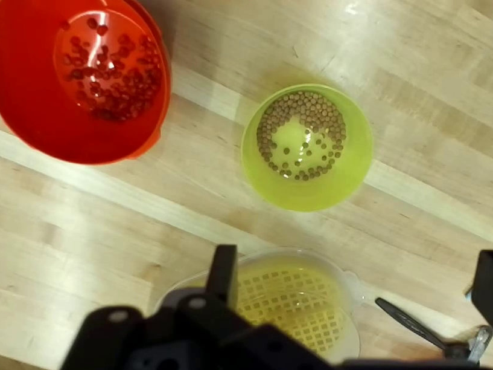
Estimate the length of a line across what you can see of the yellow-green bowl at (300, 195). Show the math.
True span ≈ 11.8 cm
Edge pixels: (278, 205), (336, 90)
Span in the image = √((336 − 278)² + (205 − 90)²) = 129 px
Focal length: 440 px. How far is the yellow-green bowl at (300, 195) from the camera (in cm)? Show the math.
Depth = focal length × true span / span in the image = 440 × 11.8 / 129 = 40.2 cm
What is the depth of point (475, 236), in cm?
49.5
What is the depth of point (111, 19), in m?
0.386
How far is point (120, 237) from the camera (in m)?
0.480
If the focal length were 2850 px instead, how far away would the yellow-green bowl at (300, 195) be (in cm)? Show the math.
Depth = focal length × true span / span in the image = 2850 × 11.8 / 129 = 260.7 cm
